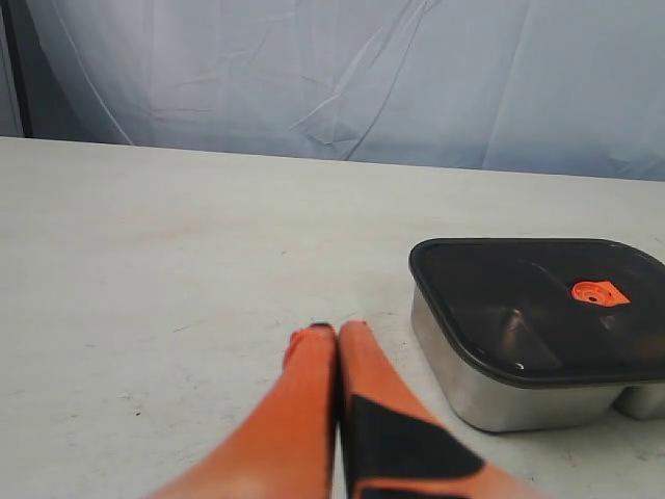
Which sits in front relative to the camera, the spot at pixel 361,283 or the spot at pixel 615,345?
The spot at pixel 615,345.
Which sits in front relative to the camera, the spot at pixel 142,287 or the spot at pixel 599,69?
The spot at pixel 142,287.
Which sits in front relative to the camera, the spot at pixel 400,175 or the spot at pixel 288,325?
The spot at pixel 288,325.
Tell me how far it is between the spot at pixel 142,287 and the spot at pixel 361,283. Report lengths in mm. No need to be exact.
180 mm.
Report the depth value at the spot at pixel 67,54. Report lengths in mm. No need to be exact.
648 mm.
